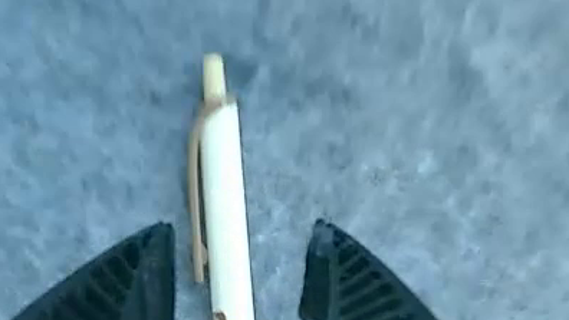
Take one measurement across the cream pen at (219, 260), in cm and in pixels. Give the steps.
Physical span ≈ 1.5 cm
Opposite edges: (193, 262), (249, 258)
Span in pixels = √((249 - 193)² + (262 - 258)²) = 56 px
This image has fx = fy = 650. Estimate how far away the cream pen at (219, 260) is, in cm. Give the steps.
Distance from the camera = focal length × physical span / span in pixels = 650 × 1.5 / 56 = 17.4 cm
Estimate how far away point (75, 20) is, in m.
0.174
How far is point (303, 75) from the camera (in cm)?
17.1
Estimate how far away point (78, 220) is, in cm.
17.2
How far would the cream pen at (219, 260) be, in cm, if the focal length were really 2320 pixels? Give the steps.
Distance from the camera = focal length × physical span / span in pixels = 2320 × 1.5 / 56 = 62.1 cm
